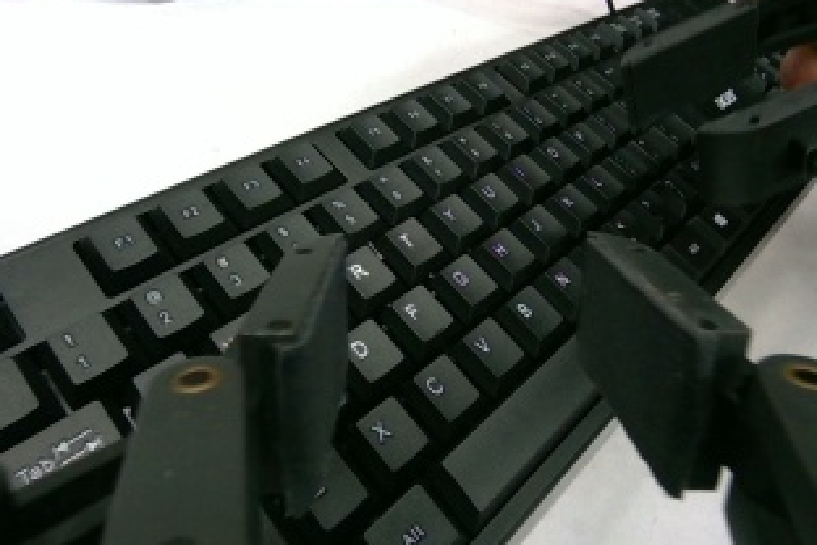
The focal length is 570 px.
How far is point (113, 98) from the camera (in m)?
0.204
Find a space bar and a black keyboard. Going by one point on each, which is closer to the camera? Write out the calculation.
Space bar: pixel (498, 454), depth ≈ 13.9 cm
Black keyboard: pixel (467, 179), depth ≈ 19.5 cm
Compare the depths: 13.9 < 19.5
Closer: space bar
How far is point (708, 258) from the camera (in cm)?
20.1
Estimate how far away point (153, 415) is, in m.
0.064
